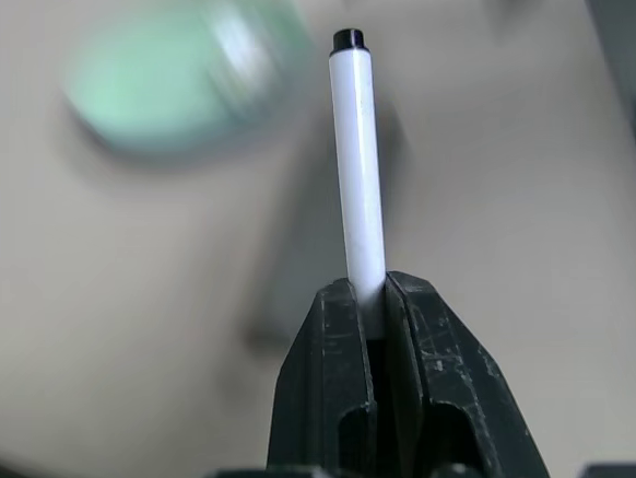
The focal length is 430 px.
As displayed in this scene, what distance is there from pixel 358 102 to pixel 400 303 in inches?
1.75

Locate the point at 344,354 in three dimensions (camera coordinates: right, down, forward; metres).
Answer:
(0.004, 0.018, 0.067)

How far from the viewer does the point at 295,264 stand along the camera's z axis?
0.755 ft

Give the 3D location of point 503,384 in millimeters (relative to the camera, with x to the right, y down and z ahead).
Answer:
(28, 22, 63)

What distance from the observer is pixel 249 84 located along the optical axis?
30.7cm

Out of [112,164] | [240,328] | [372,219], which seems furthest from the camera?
[112,164]

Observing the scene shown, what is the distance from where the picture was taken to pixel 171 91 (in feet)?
1.037

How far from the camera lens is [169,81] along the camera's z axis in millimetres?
322

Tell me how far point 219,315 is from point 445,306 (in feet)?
0.536

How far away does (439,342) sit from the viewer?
0.224 feet

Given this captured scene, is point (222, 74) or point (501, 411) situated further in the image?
point (222, 74)

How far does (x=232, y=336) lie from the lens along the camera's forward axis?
0.700 feet

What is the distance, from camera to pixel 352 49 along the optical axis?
0.092m

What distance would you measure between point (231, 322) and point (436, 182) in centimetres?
14.2

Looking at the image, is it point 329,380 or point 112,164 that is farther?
point 112,164

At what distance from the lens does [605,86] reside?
11.08 inches

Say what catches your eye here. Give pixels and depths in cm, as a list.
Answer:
- marker (357, 175): 9.3 cm
